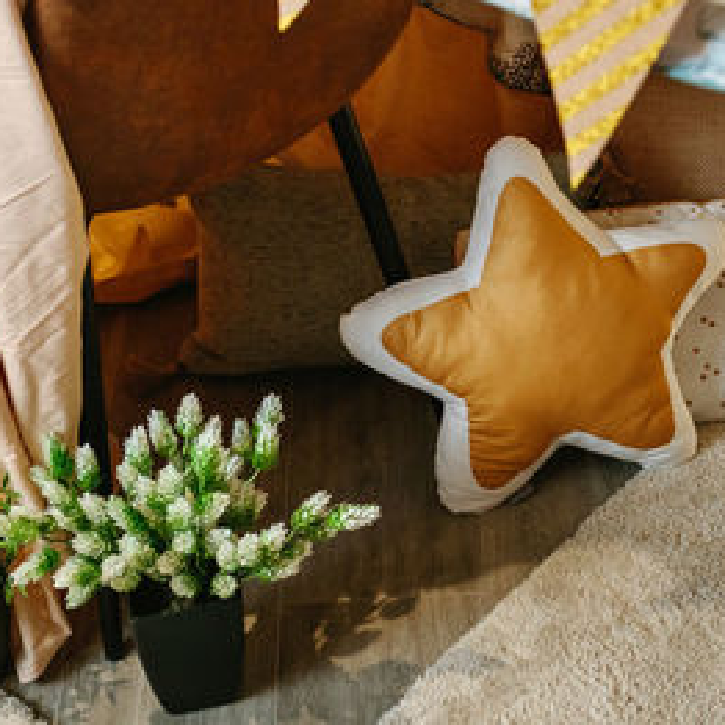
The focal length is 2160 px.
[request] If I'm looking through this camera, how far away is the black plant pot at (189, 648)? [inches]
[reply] 82.7 inches
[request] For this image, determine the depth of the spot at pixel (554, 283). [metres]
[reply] 2.251 metres
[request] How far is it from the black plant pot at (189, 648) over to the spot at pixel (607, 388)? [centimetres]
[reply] 52.0 centimetres
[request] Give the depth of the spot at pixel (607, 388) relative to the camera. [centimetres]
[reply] 229.5 centimetres
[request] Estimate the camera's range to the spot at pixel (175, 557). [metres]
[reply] 2.012 metres
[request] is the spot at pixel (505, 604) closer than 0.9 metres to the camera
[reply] No
